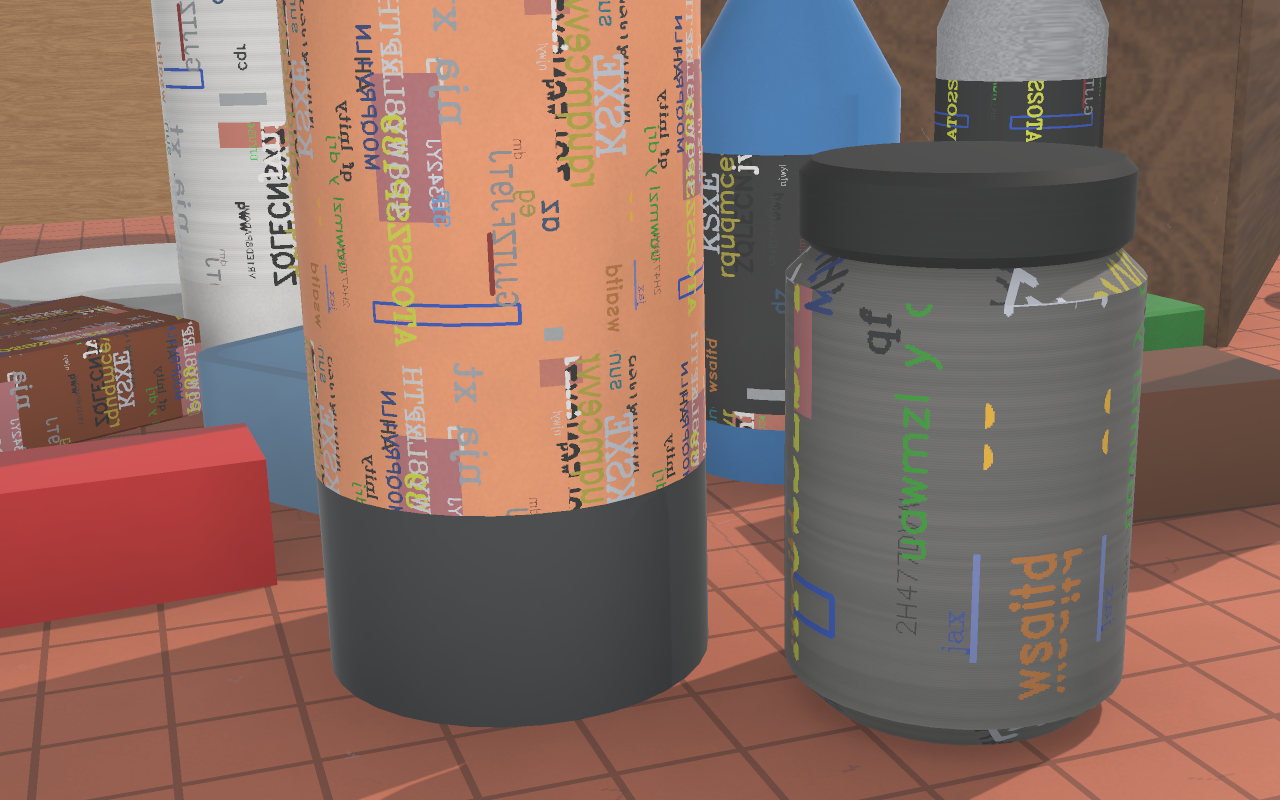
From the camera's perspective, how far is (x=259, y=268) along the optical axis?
1.574ft

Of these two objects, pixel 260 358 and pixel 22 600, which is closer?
pixel 22 600

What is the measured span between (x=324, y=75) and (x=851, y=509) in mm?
114

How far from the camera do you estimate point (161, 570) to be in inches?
13.02

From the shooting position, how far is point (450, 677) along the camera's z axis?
0.271m

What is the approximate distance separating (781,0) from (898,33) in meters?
0.195

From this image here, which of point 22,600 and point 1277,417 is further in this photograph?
point 1277,417

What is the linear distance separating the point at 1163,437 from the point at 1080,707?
0.123 metres

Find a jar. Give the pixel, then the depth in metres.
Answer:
[962,434], 0.241 metres

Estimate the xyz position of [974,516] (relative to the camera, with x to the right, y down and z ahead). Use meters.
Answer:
(0.054, 0.019, 0.244)

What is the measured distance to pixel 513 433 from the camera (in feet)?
0.846

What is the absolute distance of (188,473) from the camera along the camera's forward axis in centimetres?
32.8

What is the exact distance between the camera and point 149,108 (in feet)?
12.771

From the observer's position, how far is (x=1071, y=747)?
0.852 feet

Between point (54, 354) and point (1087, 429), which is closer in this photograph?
point (1087, 429)

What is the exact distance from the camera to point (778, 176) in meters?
0.381

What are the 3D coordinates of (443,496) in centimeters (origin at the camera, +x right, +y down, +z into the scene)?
(-3.4, 1.7, 26.2)

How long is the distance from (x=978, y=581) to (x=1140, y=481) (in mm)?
133
